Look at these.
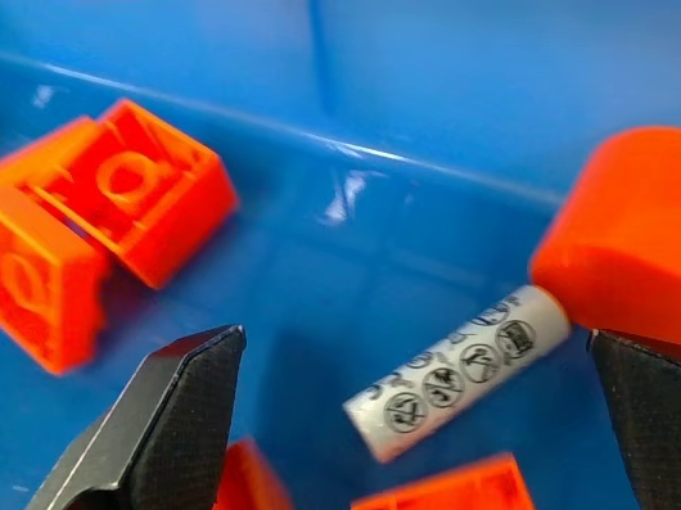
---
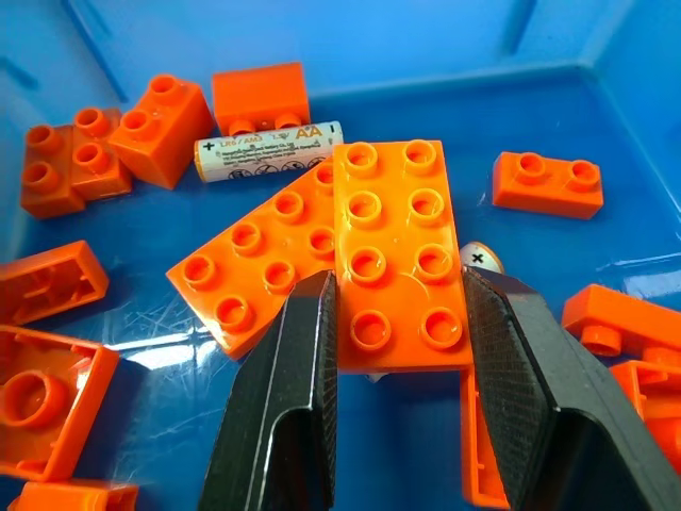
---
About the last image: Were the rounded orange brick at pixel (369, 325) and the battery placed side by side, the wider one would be the battery.
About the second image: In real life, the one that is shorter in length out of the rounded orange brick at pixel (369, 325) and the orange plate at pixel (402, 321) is the rounded orange brick.
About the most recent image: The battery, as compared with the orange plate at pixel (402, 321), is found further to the left in the image.
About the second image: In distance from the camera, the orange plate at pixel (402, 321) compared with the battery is closer.
